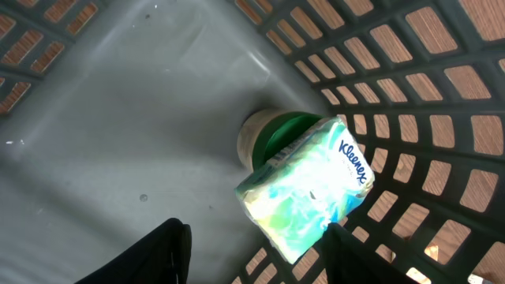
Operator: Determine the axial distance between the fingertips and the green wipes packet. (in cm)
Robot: 4.7
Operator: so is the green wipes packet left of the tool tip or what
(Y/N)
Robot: N
